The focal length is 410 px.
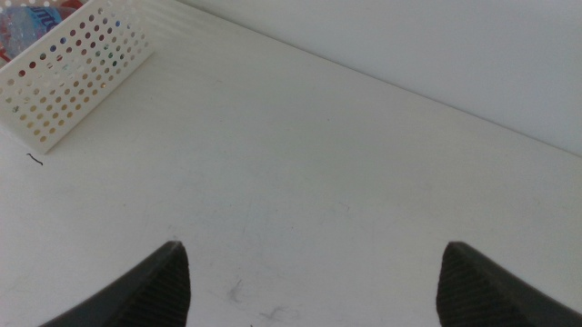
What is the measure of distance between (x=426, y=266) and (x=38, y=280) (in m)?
0.444

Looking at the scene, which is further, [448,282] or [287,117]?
[287,117]

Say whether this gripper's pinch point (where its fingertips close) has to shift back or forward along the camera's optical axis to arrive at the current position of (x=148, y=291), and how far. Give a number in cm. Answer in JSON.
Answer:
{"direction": "back", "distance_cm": 2.7}

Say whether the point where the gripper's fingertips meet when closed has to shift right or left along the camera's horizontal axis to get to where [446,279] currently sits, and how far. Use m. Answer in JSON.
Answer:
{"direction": "right", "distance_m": 0.035}

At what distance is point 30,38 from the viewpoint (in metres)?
0.587

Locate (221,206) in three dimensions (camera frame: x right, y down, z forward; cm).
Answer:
(-8.8, 5.6, 52.1)

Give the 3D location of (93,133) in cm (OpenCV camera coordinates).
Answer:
(-27.6, -4.1, 57.7)

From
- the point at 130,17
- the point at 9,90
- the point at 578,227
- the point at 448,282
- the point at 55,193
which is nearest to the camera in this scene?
the point at 448,282

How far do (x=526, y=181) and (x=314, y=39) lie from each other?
1.197 ft

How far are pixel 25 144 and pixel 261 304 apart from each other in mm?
358

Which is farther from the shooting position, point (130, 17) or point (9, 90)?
point (130, 17)

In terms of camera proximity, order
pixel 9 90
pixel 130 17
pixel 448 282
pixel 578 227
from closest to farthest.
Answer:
pixel 448 282
pixel 9 90
pixel 578 227
pixel 130 17

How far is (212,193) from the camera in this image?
0.529 meters

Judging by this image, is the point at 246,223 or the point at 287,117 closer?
the point at 246,223

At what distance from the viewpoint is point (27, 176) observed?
54.1cm

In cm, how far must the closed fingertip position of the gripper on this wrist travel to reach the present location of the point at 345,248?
38.0

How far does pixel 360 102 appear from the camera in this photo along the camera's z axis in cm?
61.1

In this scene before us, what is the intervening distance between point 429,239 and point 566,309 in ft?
1.407

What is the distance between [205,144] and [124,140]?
11.2cm

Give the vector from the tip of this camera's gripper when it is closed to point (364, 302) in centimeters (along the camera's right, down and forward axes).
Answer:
(7.4, 12.2, 33.5)

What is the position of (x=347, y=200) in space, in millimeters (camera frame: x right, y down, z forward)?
(72, 48, 523)

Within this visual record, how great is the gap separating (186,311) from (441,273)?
0.073 metres

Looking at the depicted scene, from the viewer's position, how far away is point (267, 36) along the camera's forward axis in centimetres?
69.6

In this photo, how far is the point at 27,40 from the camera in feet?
1.933

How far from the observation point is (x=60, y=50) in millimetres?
499

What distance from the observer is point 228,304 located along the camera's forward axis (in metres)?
0.457

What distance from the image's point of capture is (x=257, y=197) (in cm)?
52.9
